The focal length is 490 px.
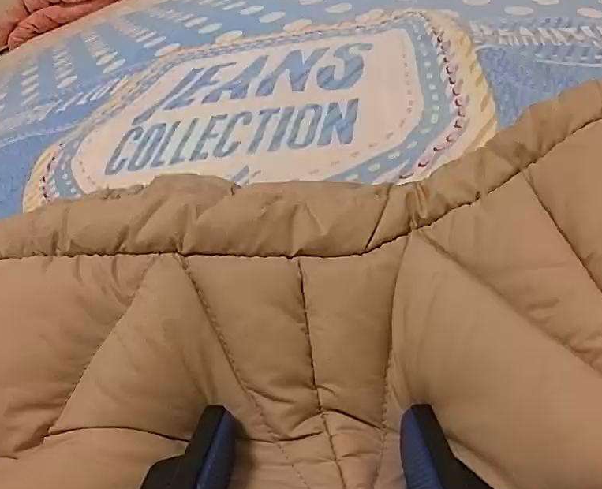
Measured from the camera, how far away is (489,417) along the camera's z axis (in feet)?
0.308

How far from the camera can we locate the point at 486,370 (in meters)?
0.100

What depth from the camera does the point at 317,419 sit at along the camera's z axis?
113 mm

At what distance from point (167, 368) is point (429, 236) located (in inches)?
3.10

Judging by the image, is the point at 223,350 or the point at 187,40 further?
the point at 187,40

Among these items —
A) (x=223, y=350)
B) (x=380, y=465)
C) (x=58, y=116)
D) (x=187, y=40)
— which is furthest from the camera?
(x=187, y=40)

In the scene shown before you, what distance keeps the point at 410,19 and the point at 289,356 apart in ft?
1.297

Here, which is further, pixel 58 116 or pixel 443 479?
pixel 58 116

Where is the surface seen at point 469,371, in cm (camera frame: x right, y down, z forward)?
(3.8, 2.8, 10.2)

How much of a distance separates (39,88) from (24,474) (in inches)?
24.40

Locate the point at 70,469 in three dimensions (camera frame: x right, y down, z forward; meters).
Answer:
(-0.056, 0.052, 0.097)

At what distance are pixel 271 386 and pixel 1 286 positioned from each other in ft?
0.313

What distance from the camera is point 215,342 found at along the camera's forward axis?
121mm

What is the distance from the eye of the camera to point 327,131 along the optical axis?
28.5 cm

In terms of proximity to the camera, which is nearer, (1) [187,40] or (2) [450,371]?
(2) [450,371]

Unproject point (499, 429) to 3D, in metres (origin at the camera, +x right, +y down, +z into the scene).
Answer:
(0.042, 0.039, 0.091)

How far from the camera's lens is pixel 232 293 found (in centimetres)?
12.6

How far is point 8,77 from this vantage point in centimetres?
74.7

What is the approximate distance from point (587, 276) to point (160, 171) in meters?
0.260

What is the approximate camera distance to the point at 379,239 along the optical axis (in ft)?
0.438

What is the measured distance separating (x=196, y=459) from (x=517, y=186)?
0.354 ft

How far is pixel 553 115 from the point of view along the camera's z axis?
5.10 inches

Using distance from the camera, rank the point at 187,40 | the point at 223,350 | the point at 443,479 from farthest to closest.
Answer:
1. the point at 187,40
2. the point at 223,350
3. the point at 443,479
